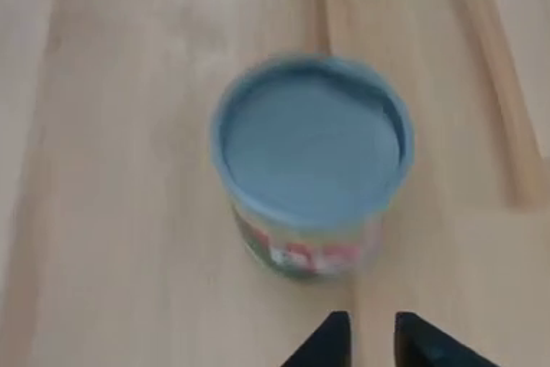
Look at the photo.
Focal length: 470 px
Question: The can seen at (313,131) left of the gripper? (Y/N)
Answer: Y.

